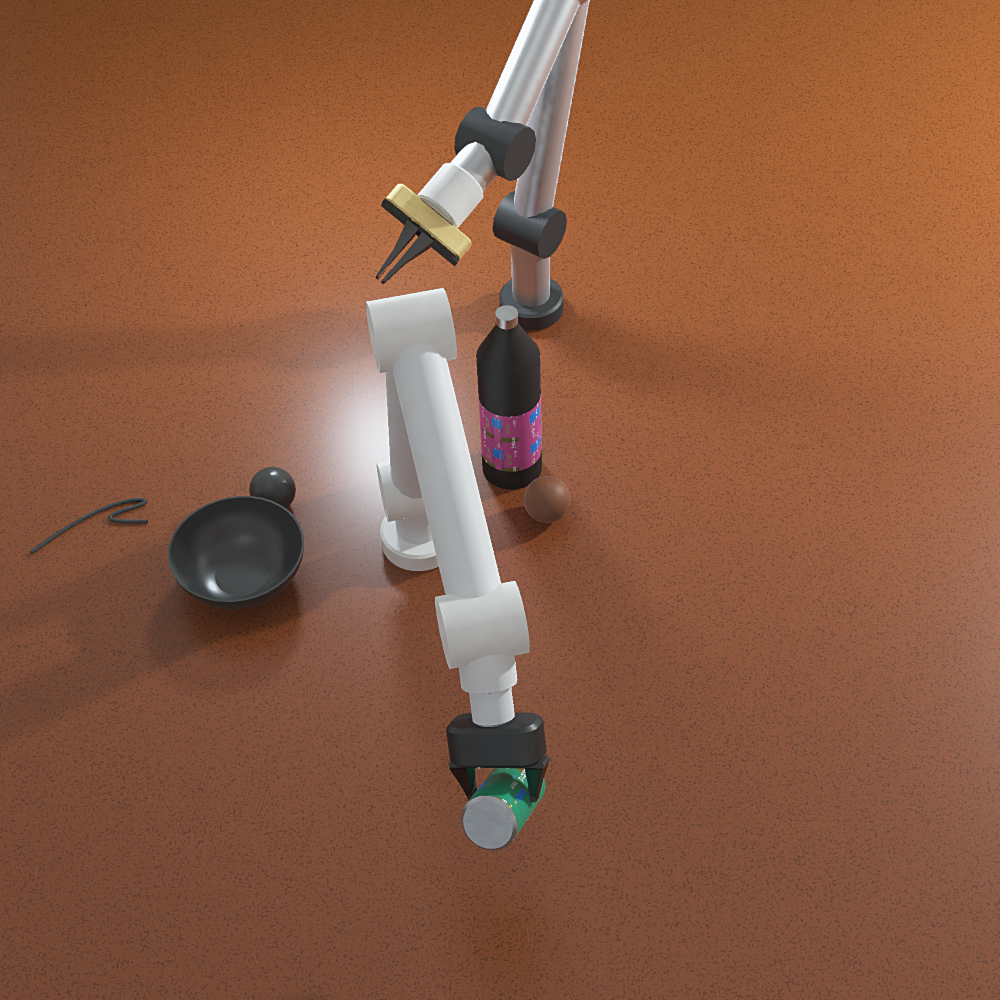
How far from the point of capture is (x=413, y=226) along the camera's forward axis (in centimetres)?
237.9

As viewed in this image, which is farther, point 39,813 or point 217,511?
point 217,511

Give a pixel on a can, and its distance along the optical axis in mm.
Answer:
(498, 809), 1951 mm

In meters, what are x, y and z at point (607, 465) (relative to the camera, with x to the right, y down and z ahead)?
(0.158, -0.051, 2.590)

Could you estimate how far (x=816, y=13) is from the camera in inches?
130.46

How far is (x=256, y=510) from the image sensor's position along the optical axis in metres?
2.496

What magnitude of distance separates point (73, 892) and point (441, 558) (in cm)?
64.9

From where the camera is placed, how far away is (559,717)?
7.563 ft

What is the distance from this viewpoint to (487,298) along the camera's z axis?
9.286 ft

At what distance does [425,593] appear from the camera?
244.5 centimetres

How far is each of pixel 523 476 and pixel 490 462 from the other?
0.053 meters

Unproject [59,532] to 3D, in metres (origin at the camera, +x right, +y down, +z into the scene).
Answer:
(-0.633, 0.047, 2.529)

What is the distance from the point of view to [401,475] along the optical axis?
231.6cm

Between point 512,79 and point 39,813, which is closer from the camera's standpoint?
point 39,813

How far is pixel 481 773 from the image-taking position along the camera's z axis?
225.3cm

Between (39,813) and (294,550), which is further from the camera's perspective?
(294,550)

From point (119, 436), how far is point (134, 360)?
0.162 metres

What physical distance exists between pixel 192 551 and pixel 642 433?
68.6 cm
